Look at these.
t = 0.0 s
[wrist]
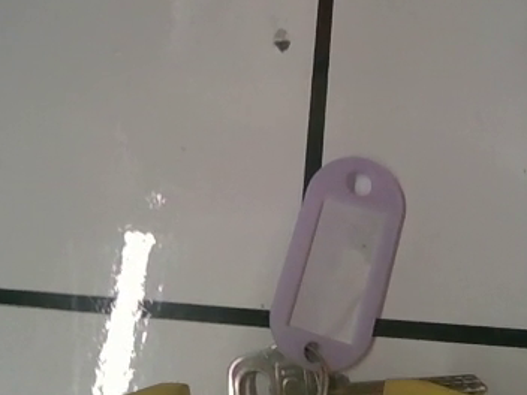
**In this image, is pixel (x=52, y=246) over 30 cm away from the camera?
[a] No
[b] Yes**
a

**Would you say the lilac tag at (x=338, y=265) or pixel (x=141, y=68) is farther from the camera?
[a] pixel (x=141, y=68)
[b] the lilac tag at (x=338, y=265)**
a

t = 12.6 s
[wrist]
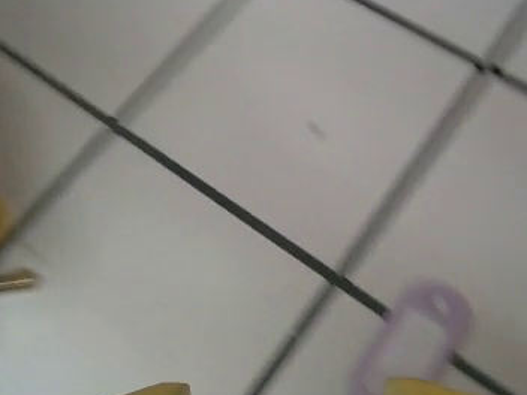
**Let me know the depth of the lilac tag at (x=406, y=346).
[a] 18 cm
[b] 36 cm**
a

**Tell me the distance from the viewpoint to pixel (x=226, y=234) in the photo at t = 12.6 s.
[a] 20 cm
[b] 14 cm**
a

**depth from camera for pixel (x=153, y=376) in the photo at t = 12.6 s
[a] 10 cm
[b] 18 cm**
b

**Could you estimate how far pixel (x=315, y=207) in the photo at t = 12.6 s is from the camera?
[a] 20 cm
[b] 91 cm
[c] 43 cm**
a

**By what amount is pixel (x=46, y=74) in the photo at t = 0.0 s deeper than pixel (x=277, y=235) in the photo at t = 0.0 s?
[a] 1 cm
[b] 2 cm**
b

